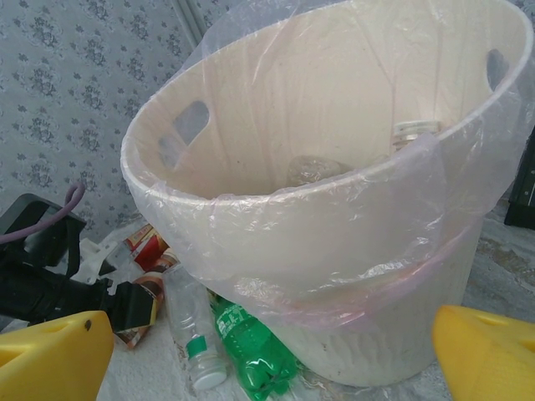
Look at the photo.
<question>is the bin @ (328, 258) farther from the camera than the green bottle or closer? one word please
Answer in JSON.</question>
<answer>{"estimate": "closer"}</answer>
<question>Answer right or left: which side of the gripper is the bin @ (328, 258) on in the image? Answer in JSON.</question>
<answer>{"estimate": "right"}</answer>
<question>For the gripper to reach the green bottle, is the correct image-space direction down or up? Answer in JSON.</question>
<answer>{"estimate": "down"}</answer>
